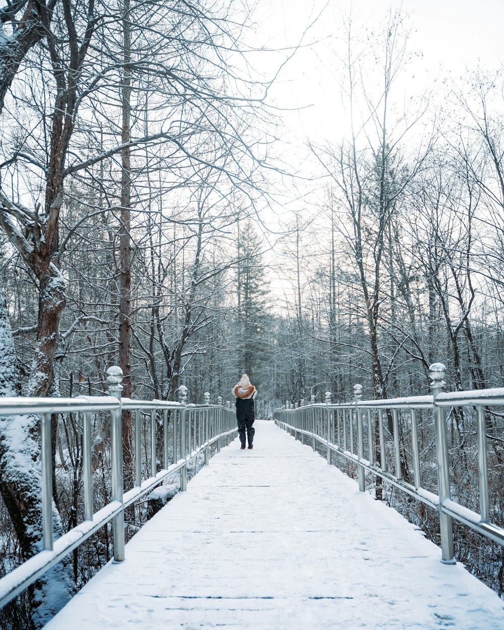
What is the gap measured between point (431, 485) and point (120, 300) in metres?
8.39

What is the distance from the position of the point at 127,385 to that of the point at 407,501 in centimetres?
590

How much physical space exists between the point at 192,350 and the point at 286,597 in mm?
13713

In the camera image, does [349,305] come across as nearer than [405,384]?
Yes

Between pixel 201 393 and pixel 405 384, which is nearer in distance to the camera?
pixel 405 384

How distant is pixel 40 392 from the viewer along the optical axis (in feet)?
19.0

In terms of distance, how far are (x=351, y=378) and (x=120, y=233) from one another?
77.1 feet

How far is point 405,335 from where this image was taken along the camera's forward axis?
39.5 feet

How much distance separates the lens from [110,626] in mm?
2293

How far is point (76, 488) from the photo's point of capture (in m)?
6.44

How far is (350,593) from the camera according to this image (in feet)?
8.73

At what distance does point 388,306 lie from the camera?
13180mm

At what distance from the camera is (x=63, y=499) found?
344 inches

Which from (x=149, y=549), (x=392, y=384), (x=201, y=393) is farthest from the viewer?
(x=201, y=393)

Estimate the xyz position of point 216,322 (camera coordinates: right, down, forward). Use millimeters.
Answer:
(-1222, 269, 16359)

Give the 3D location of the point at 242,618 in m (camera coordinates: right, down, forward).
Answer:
(-0.05, 1.51, 2.36)

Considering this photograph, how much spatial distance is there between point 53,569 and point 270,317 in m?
40.3

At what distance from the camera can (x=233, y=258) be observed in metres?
12.3

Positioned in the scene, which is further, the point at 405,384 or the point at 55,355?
the point at 405,384

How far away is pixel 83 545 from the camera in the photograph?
26.5 feet

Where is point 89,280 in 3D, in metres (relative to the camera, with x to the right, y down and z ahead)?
(-3.68, -0.79, 10.82)

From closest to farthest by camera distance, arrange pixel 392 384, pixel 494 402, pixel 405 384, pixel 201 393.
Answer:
pixel 494 402, pixel 392 384, pixel 405 384, pixel 201 393

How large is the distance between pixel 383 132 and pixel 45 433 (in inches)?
455
